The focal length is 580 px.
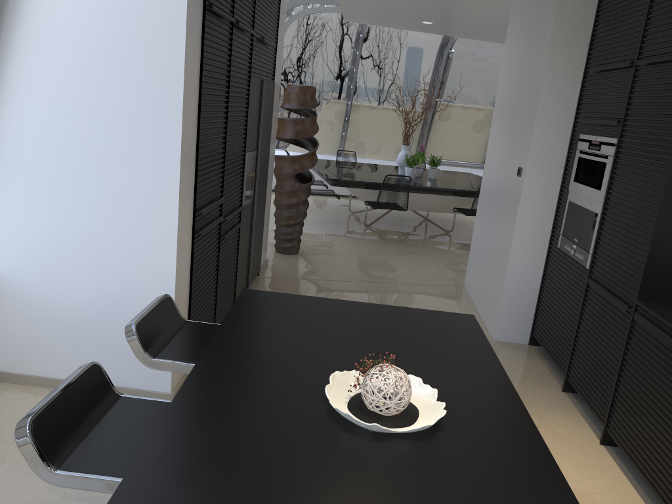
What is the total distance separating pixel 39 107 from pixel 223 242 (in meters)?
1.48

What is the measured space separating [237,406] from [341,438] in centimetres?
30

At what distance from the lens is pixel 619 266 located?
3.28 m

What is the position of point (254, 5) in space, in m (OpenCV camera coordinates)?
(-0.56, -1.70, 4.02)

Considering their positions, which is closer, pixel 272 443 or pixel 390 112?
pixel 272 443

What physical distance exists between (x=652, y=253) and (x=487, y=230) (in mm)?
2327

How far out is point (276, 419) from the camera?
1.52 meters

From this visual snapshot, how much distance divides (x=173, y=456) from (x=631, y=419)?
8.23 ft

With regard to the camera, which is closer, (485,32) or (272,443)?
(272,443)

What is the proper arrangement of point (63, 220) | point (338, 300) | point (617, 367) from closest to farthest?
point (338, 300) → point (63, 220) → point (617, 367)

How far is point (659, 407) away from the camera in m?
2.73

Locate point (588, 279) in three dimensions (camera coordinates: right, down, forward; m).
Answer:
(1.57, 0.17, 3.61)

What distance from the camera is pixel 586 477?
2.92 meters

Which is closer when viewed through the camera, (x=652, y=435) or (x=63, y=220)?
(x=652, y=435)

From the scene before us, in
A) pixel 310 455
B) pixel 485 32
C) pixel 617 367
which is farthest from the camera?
pixel 485 32

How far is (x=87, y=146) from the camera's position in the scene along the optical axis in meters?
2.87

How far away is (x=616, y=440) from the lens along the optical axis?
3.08 meters

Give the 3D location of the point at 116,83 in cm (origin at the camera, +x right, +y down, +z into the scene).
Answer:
(-105, -81, 279)

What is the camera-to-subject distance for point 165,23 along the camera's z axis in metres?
2.71

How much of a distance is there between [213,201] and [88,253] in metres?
0.85

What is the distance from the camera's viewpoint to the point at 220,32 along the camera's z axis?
3.27 m

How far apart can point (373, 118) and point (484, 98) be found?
86.1 inches

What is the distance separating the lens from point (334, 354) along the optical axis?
196 cm
